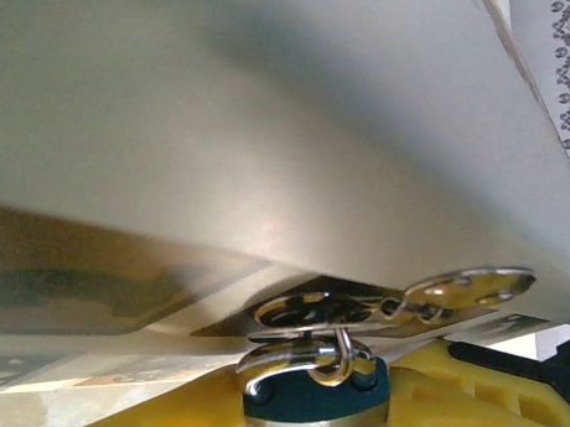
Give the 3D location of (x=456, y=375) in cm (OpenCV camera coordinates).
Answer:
(4.2, 3.9, 11.6)

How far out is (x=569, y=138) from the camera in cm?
60.3

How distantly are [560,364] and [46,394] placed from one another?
15.4 centimetres

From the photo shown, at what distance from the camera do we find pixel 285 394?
0.078 m

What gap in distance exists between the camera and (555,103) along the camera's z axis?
61.3cm

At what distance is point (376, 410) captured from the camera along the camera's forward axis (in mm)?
77

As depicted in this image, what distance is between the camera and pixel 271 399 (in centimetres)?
7.8

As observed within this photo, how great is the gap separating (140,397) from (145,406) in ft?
0.322

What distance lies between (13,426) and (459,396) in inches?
4.76

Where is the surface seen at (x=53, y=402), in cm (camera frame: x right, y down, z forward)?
(-6.7, 5.5, 14.4)

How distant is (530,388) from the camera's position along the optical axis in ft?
0.378

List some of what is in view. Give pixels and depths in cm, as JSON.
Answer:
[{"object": "padlock", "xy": [312, 396], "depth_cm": 7.7}]

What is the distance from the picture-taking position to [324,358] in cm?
7.3

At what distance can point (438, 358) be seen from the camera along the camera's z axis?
118 mm

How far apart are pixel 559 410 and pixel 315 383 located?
7.3cm
